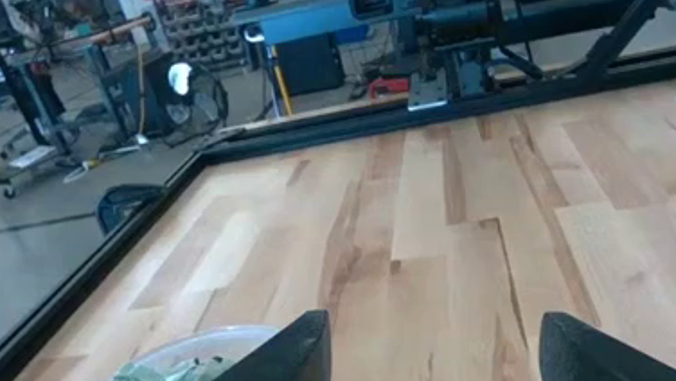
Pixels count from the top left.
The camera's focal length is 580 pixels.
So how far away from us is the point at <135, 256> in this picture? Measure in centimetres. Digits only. 52
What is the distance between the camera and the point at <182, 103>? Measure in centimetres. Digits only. 353
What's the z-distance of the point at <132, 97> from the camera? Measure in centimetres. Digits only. 346
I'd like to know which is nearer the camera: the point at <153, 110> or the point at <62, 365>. point at <62, 365>
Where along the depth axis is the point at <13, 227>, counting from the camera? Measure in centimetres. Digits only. 274
